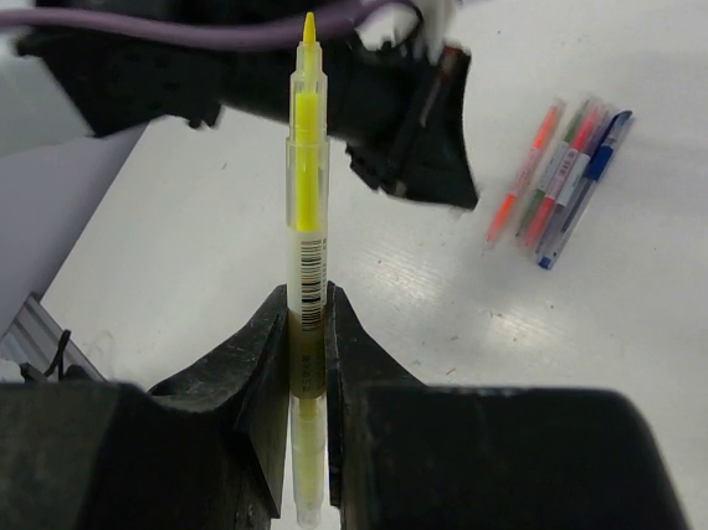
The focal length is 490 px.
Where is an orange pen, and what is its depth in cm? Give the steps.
Pixel: (547, 128)
Endpoints: (489, 244), (562, 101)
Span in the image = sqrt((562 - 489)^2 + (244 - 101)^2) = 161 px
Physical span: about 14.8 cm
Distance = focal length * physical span / span in the image = 490 * 14.8 / 161 = 45.0 cm
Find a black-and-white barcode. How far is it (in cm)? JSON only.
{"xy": [312, 248], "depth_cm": 11.4}
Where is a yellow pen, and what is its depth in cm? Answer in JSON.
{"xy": [307, 143], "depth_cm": 10.8}
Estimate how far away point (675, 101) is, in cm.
39.1
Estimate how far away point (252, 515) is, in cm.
7.2
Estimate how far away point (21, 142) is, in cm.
23.6
